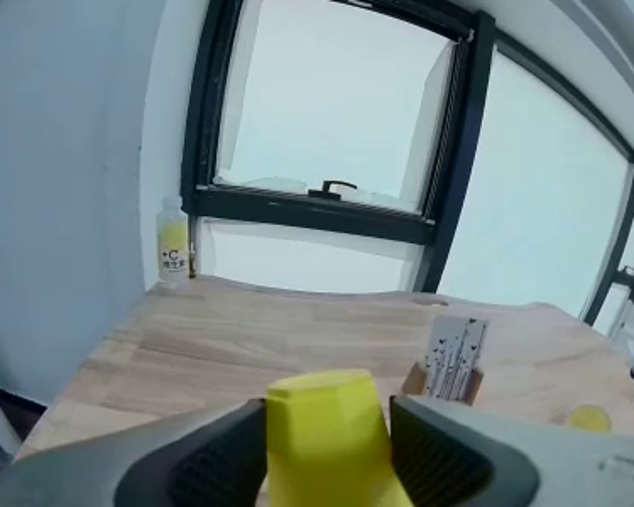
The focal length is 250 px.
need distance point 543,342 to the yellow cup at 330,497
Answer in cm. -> Around 73.3 centimetres
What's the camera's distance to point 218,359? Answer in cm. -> Around 34.4 centimetres
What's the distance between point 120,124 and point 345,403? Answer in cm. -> Around 64.5 centimetres
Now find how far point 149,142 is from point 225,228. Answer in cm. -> Around 40.5 centimetres
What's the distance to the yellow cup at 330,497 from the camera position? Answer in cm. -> Around 8.7 centimetres
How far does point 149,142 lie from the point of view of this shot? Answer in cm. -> Around 49.2 centimetres
